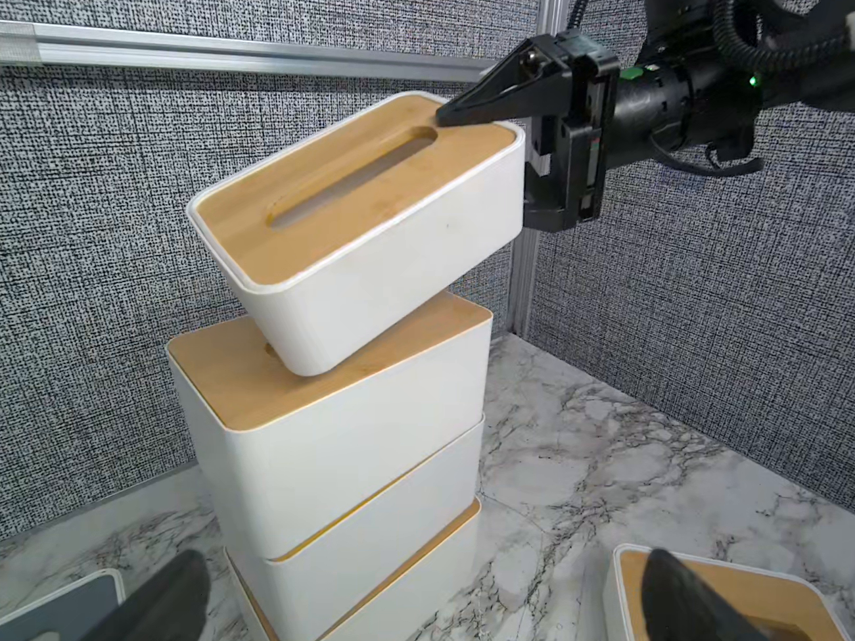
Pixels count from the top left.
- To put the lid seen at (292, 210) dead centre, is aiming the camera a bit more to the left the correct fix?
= yes
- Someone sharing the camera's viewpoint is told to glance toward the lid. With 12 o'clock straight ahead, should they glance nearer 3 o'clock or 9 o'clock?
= 9 o'clock
